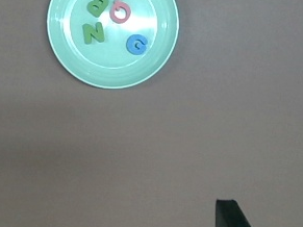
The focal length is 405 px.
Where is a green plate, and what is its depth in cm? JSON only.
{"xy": [112, 24], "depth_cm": 62.7}
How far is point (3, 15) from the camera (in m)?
0.624
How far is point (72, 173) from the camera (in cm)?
63.0
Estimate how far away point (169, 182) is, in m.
0.636
